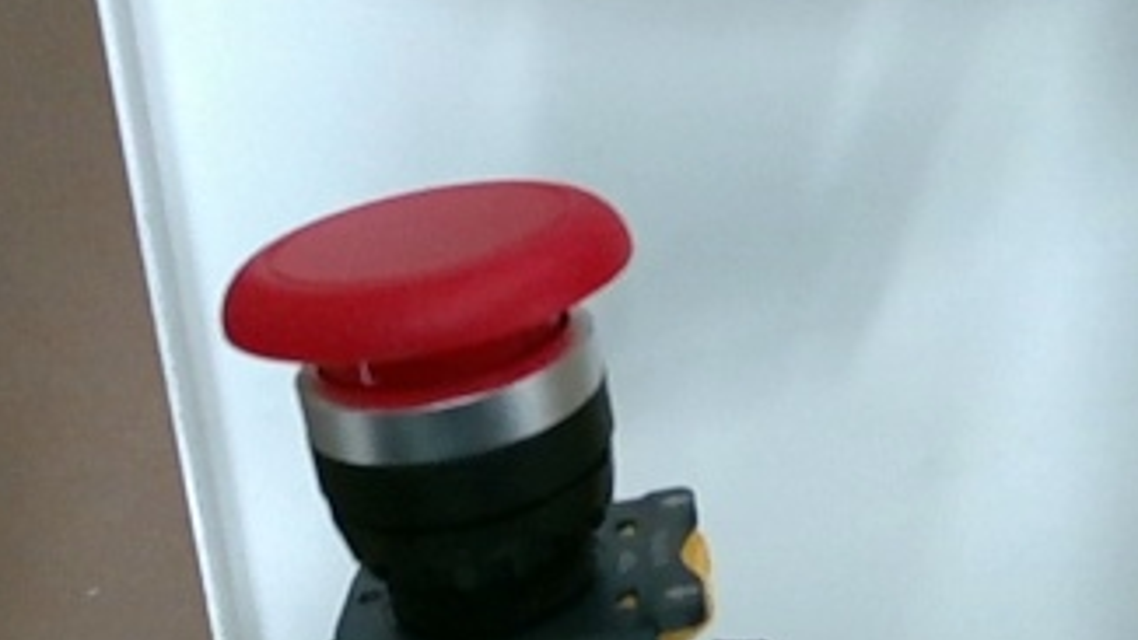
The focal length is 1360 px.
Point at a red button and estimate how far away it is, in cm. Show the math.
Location: (442, 285)
Endpoints: (224, 322), (626, 265)
Span in pixels = √((626 − 224)² + (322 − 265)²) = 406 px
Real span ≈ 4.0 cm
Depth = focal length × real span / span in pixels = 1360 × 4.0 / 406 = 13.4 cm
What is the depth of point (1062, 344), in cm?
21.8
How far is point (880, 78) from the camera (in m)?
0.20
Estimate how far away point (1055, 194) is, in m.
0.21
